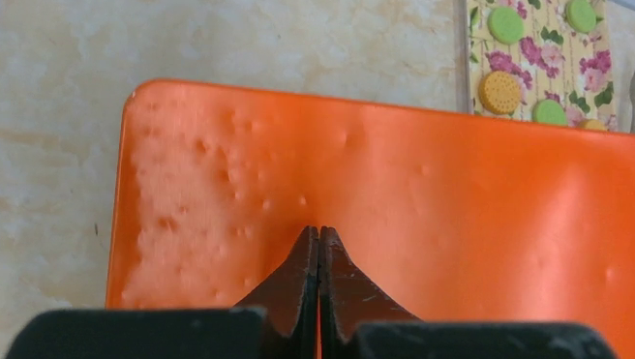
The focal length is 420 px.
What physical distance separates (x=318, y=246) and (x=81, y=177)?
0.872 feet

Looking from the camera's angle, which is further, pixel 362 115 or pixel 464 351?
pixel 362 115

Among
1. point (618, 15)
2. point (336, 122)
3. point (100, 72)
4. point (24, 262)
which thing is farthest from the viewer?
point (618, 15)

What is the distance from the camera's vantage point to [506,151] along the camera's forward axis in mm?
170

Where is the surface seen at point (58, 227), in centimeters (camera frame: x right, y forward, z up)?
(-19.3, 31.0, -3.6)

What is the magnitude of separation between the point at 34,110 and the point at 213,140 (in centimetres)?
24.6

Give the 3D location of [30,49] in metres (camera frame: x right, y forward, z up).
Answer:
(-0.222, 0.323, 0.100)

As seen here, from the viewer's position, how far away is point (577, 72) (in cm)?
51.4

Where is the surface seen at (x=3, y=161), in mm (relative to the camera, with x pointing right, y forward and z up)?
(-231, 305, 13)

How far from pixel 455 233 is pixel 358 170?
0.153 ft

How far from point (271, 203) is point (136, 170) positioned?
0.048 metres

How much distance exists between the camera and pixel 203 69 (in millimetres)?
364

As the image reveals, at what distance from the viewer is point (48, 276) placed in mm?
303

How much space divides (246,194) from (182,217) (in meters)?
0.024

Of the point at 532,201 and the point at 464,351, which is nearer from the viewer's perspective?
the point at 464,351

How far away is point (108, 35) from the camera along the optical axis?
0.343 metres

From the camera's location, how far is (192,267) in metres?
0.147

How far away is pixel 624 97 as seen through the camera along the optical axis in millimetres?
541

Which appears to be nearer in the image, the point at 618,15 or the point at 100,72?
the point at 100,72

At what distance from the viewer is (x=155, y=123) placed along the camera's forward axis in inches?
5.76

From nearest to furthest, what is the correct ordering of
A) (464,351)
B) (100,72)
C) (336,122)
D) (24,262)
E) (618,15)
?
(464,351) → (336,122) → (24,262) → (100,72) → (618,15)

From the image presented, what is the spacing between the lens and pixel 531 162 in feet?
0.562

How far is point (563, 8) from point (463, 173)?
1.601 feet
